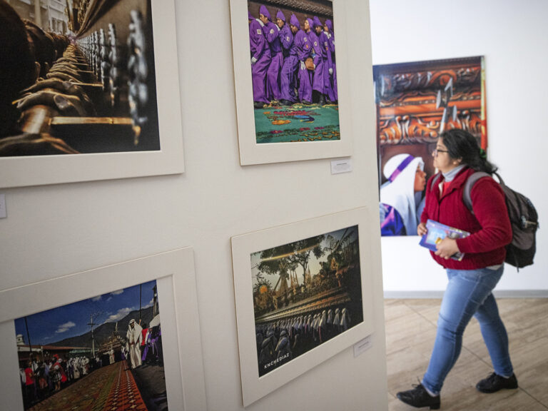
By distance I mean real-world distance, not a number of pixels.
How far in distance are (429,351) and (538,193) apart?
88.7 inches

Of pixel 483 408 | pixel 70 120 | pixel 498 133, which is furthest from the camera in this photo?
pixel 498 133

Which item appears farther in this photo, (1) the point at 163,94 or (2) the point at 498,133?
(2) the point at 498,133

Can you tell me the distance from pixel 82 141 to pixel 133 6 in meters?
0.39

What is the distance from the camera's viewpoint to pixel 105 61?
3.62 feet

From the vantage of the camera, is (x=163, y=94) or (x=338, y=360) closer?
(x=163, y=94)

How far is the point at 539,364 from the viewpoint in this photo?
10.8 feet

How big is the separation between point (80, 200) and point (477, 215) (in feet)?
7.03

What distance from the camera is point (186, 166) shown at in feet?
4.25

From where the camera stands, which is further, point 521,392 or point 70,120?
point 521,392

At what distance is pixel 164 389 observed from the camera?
127 centimetres

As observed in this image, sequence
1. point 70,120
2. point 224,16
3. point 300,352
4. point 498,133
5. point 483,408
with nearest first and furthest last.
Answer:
point 70,120 < point 224,16 < point 300,352 < point 483,408 < point 498,133

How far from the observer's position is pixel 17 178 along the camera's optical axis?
0.98m

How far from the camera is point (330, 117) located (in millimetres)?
1674

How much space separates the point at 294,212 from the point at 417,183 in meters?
3.48

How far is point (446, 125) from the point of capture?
4632 mm

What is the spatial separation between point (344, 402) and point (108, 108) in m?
1.48

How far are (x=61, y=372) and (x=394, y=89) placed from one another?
14.4ft

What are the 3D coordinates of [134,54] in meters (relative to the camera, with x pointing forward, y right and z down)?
(1.15, -0.37, -0.40)

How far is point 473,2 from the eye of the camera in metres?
4.52

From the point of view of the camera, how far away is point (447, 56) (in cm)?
460

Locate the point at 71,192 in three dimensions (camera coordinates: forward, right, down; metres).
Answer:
(1.08, -0.50, -0.03)

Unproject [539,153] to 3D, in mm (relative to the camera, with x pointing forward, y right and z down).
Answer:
(4526, 2781, -543)
